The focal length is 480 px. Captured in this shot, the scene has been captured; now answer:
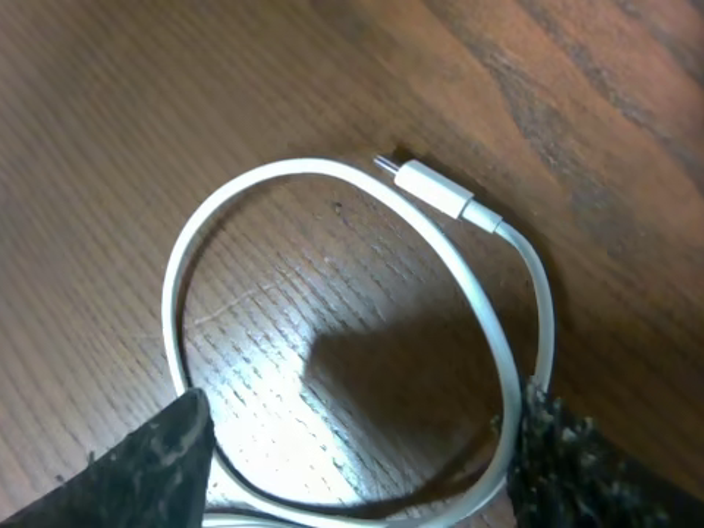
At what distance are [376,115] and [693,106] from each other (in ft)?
0.22

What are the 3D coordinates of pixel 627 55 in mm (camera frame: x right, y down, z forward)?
(59, -45, 103)

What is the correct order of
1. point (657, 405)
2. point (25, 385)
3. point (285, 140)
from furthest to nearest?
1. point (25, 385)
2. point (285, 140)
3. point (657, 405)

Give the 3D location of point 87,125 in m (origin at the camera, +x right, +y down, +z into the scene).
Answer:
(-0.079, -0.042, 0.140)

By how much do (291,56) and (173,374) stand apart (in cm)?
9.0

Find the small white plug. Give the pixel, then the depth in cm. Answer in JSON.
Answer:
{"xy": [434, 187], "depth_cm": 11.0}

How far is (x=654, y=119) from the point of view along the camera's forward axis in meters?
0.10

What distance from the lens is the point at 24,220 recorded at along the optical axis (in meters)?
0.14

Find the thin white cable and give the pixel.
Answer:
(173,264)

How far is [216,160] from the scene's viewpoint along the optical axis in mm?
128

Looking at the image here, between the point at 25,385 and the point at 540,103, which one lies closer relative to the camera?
the point at 540,103

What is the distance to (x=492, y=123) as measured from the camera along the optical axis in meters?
0.11

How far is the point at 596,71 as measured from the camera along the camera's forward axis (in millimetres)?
104

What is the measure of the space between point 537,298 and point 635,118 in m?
0.04

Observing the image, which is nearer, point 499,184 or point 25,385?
point 499,184

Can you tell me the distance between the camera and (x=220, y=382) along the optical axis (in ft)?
0.41

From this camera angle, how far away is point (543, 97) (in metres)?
0.11

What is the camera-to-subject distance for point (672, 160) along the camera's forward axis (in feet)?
0.33

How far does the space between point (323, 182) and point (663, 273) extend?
0.08 meters
